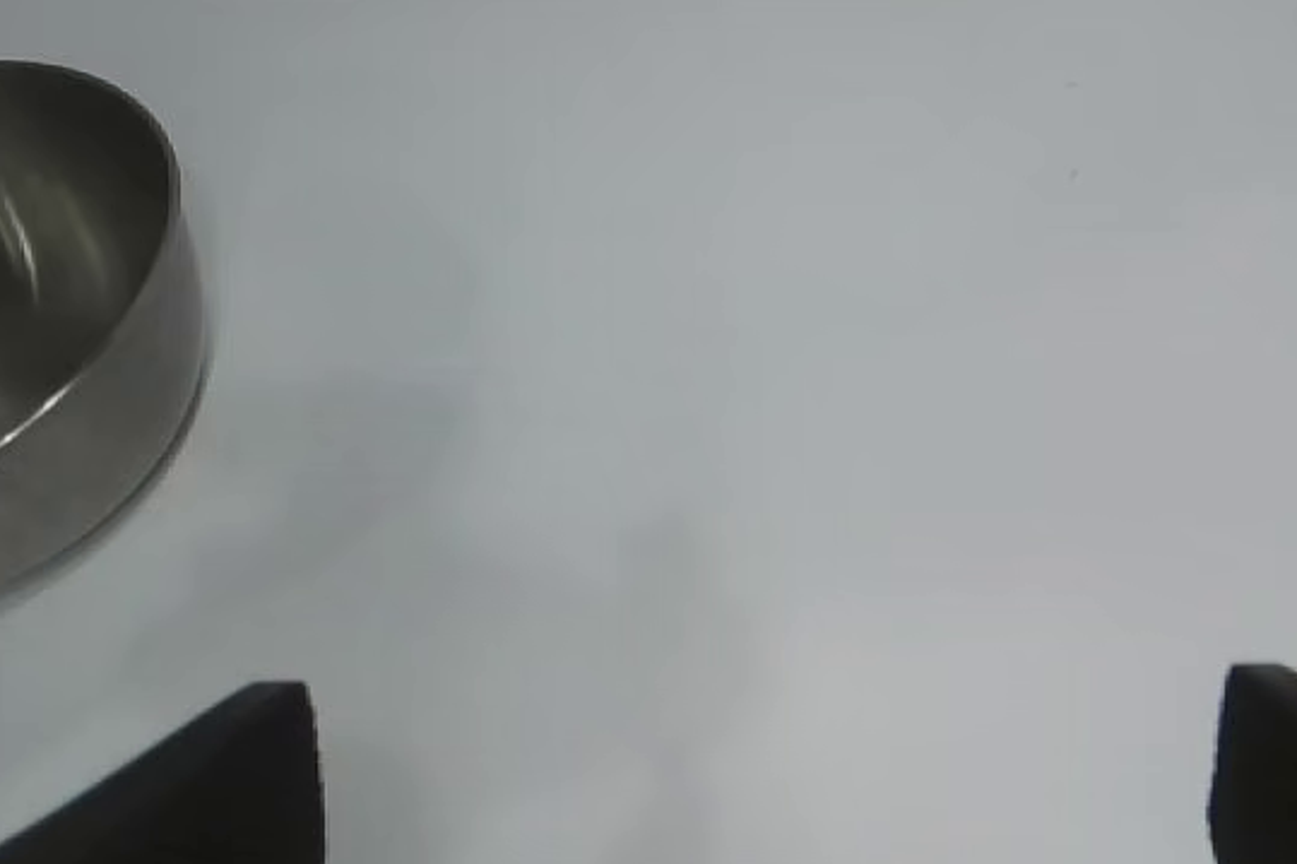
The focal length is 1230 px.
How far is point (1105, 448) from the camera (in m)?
0.410
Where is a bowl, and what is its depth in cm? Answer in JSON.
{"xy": [75, 388], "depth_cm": 33.2}
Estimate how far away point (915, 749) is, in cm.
34.6
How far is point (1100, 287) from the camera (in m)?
0.456
